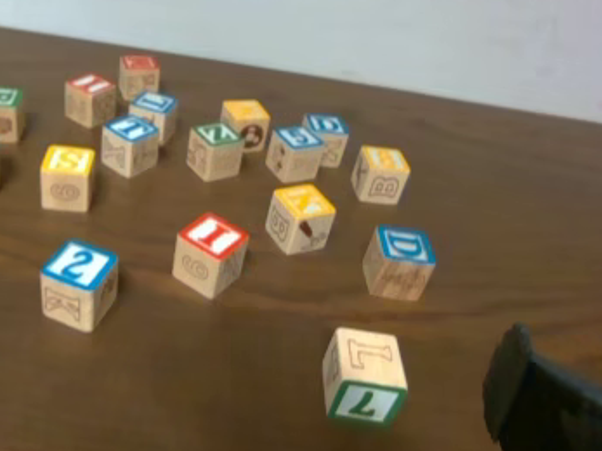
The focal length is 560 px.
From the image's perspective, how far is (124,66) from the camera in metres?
0.46

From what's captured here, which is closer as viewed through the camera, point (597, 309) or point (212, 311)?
point (212, 311)

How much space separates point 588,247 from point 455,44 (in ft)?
0.81

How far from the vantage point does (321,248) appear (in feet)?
1.23

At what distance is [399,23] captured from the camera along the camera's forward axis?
57.5cm

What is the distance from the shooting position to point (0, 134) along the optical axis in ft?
1.24

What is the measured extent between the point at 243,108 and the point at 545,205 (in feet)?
0.83

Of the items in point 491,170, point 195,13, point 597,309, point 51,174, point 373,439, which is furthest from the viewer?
point 195,13

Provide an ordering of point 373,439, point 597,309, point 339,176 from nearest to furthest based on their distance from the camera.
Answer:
point 373,439, point 597,309, point 339,176

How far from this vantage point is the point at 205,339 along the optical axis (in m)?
0.29

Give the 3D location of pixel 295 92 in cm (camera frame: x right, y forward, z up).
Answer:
(-0.7, 55.9, 13.1)

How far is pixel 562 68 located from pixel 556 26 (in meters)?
0.05

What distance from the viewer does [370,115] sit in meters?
0.55

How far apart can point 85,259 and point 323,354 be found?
13.3cm

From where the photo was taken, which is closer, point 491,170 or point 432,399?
point 432,399

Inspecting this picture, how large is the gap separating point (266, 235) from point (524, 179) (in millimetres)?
258

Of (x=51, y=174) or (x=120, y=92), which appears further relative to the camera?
(x=120, y=92)

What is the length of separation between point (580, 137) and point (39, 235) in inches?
20.92

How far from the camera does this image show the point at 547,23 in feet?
1.92

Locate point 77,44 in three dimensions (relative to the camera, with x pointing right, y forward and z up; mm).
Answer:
(-230, 544, 188)

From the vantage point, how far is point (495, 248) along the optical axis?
1.384 ft

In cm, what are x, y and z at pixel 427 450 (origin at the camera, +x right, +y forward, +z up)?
(5.6, 27.8, -10.3)

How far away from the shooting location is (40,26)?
0.55 meters
